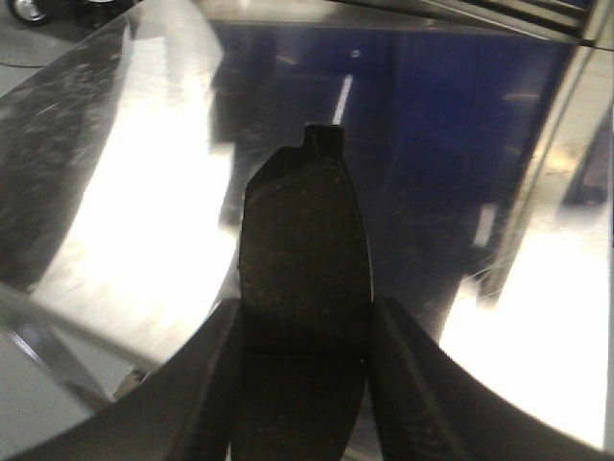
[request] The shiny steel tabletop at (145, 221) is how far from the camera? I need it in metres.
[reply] 0.374 m.
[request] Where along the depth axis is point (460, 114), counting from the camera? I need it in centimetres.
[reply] 47.1 cm.
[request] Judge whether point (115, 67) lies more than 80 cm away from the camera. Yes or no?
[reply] No.
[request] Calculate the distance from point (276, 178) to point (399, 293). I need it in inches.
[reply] 9.6 in.
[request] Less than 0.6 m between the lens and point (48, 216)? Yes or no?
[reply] Yes.
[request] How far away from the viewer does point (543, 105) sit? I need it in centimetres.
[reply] 47.6 cm.
